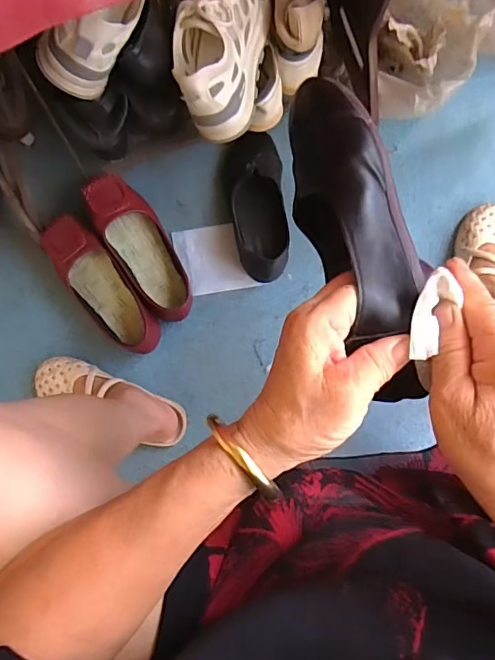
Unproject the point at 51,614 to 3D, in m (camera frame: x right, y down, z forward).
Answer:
(-0.102, 0.147, 0.253)

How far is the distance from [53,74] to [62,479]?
479mm

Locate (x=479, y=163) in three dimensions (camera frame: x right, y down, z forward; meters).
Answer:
(0.366, -0.263, 0.789)

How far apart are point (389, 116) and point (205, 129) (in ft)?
0.898

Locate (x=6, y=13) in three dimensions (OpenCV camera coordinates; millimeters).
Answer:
(-148, -195, 297)

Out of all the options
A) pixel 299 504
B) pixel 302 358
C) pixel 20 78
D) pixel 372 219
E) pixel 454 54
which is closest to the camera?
pixel 302 358

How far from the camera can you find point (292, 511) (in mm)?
471

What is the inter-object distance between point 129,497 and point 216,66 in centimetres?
52.7

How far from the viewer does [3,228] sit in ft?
2.509

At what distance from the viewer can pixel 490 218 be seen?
75.3cm

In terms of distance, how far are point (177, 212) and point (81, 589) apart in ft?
2.049

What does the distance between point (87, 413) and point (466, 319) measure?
0.304 m

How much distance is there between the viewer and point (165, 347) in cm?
75.5

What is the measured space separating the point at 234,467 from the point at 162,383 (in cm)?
50.3

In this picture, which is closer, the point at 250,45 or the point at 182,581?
the point at 182,581

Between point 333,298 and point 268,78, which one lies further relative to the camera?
point 268,78

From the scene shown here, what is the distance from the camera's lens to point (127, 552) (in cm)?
26.6

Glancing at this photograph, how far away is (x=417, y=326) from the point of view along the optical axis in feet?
0.896

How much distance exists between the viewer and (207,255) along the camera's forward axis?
2.530 ft

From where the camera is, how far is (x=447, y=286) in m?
0.274

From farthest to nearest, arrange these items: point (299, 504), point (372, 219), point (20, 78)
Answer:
point (20, 78) → point (299, 504) → point (372, 219)

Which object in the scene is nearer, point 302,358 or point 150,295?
point 302,358

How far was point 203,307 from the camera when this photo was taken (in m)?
0.754
